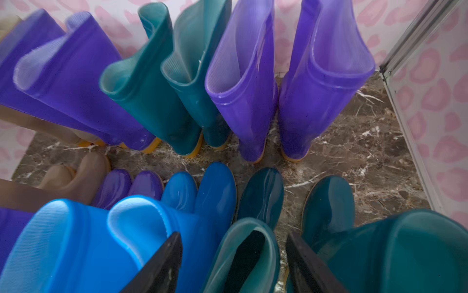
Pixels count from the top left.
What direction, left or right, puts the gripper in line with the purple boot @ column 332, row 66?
Right.
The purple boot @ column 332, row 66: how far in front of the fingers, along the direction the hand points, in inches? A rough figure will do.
The purple boot @ column 332, row 66 is 4 inches ahead.
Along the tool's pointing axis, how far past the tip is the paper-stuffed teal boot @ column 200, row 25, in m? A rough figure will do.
That'd be 0.20 metres.
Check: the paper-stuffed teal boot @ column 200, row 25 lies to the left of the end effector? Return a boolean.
true
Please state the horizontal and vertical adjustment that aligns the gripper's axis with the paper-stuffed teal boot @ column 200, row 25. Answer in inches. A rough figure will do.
It's 2 inches left and 5 inches up.
